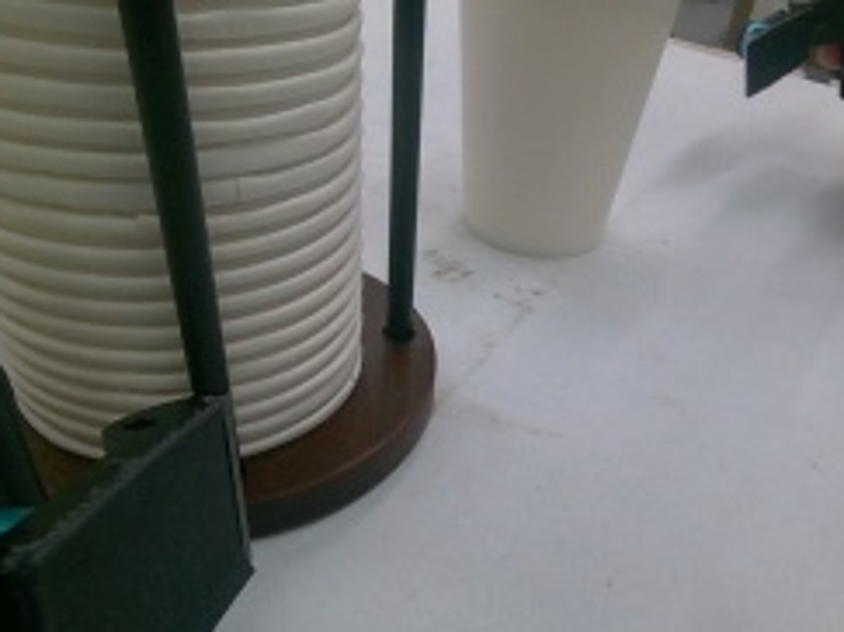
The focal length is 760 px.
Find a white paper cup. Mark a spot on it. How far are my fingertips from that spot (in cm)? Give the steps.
Where the fingertips would meet: pixel (585, 466), depth ≈ 11.4 cm
White paper cup: pixel (560, 57), depth ≈ 22.2 cm
Forward = object depth - fingertip depth = 22.2 - 11.4 = 10.8 cm
Right of the fingertips ≈ 0.2 cm
Down from the fingertips ≈ -11.4 cm
Total distance = sqrt(forward^2 + right^2 + down^2) = sqrt(10.8^2 + 0.2^2 + (-11.4)^2) = 15.7 cm
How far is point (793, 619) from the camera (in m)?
0.158
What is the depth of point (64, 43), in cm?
10.2
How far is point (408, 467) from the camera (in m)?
0.178
